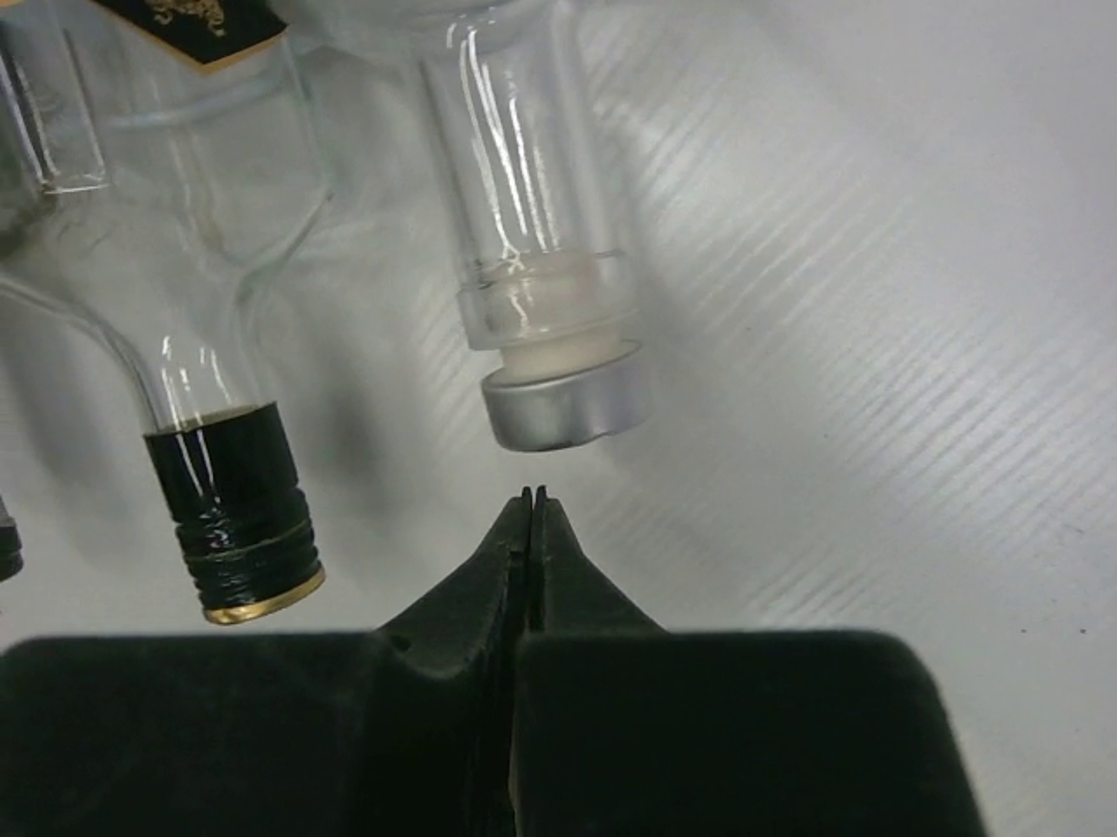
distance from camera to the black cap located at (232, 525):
6.0 inches
